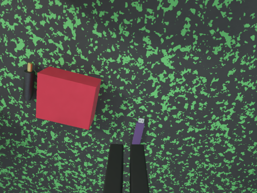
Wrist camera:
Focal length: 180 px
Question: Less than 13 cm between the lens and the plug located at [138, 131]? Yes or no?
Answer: No.

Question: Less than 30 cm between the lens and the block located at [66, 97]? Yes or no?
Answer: Yes.

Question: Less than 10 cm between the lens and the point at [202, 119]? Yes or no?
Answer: No.

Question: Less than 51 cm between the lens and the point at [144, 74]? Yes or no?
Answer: Yes.

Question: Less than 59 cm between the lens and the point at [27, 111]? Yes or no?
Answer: Yes.

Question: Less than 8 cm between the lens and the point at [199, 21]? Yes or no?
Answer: No.

